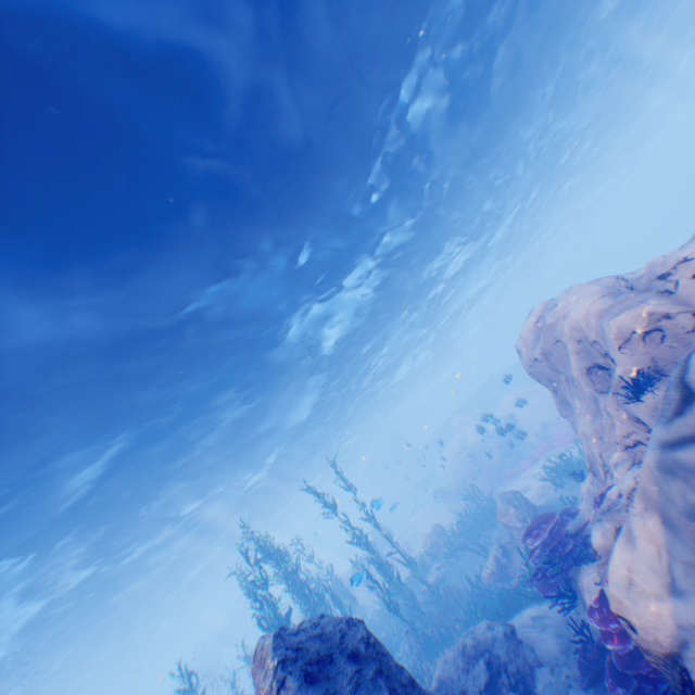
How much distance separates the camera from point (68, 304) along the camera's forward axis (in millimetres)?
8008

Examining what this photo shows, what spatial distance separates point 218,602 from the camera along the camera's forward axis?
58.9m

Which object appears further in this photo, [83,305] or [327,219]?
[327,219]

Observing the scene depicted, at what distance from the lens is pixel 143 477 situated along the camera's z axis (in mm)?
15336

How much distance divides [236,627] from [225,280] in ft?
175

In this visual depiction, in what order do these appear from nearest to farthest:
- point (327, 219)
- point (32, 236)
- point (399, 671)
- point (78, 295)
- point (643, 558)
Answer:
point (643, 558) → point (399, 671) → point (32, 236) → point (78, 295) → point (327, 219)

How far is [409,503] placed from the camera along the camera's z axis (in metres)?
45.0

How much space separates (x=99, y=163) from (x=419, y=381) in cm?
4617

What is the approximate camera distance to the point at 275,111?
831 centimetres

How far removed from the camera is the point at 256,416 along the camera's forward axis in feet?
63.2

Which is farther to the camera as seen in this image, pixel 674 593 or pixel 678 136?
pixel 678 136

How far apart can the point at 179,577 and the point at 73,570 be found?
17.2 meters

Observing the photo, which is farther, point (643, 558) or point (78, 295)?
point (78, 295)

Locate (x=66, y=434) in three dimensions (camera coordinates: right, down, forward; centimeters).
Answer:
(-857, 267, 1061)

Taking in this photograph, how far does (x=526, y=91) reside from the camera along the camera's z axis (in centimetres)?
1581

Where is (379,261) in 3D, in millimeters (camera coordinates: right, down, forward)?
(1566, -4220, 16984)

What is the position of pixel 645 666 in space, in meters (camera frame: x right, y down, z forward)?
(3.95, 4.22, 4.61)

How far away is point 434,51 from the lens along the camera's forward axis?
34.4 feet

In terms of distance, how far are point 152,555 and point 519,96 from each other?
32838 millimetres

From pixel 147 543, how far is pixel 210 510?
4.46 meters

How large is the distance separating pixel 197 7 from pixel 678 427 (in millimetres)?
9673

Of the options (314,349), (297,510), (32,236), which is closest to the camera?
(32,236)

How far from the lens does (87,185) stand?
6.72 metres
